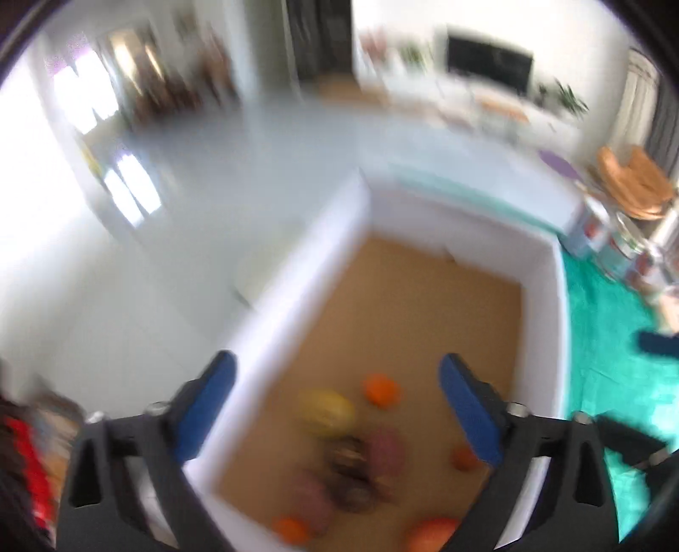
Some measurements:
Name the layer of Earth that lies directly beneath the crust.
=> The mantle
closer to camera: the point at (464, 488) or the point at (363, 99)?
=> the point at (464, 488)
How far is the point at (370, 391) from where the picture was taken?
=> 27.8 centimeters
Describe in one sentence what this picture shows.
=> A two-fingered gripper with blue pads hovers over an open white box with a brown bottom holding assorted round and oval produce-like items, with a bright, blurry room behind it.
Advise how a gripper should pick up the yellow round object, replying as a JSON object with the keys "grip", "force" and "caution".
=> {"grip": "close the fingers on opposite sides around its middle", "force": "gentle", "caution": "avoid bumping the darker items right beside it"}
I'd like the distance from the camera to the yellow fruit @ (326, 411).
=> 24.3 centimeters
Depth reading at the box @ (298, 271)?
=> 28.7 centimeters
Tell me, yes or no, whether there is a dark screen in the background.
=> Yes, a dark screen stands on the white surface at the back of the room.
